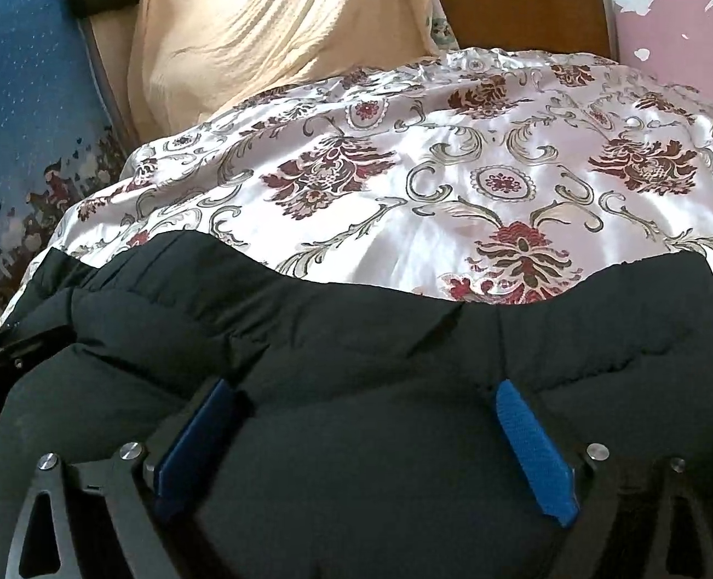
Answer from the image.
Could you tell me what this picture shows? Two gripper fingers with blue pads are at a dark padded piece of fabric, with a shiny patterned cover and a pale yellowish cloth behind it.
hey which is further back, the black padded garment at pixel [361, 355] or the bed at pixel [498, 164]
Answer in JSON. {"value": "bed"}
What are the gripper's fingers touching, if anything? Dark padded fabric, it seems.
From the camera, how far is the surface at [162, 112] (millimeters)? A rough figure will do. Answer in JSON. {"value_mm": 935}
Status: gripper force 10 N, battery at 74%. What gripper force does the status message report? 10 N.
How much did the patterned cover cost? The photo can't tell me that.
